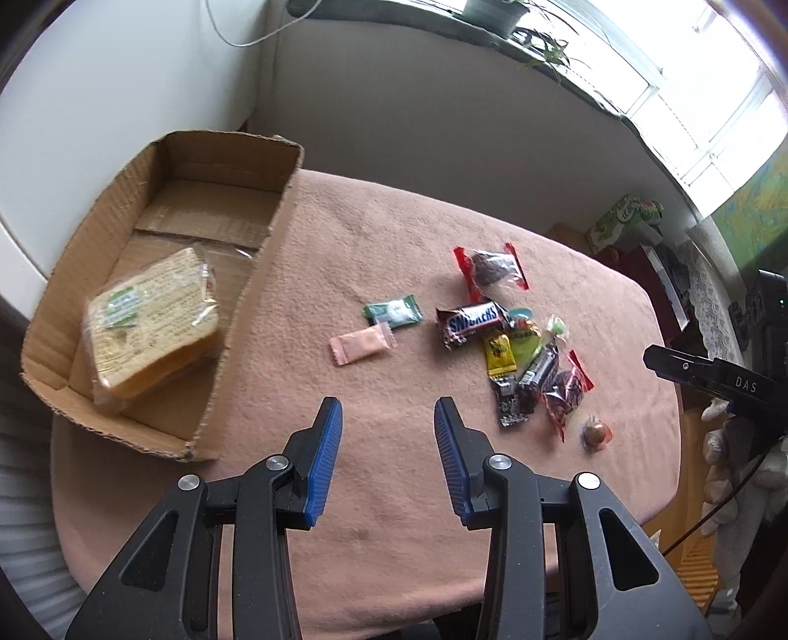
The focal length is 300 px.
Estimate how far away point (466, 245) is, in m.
0.31
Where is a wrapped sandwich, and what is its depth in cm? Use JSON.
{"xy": [153, 325], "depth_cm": 14.9}
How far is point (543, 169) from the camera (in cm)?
68.0
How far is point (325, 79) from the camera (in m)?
0.48
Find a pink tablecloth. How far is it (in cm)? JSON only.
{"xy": [394, 542], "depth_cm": 17.5}
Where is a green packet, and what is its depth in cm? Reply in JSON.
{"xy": [394, 313], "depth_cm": 24.8}
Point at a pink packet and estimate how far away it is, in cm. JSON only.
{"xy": [362, 345], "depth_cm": 22.8}
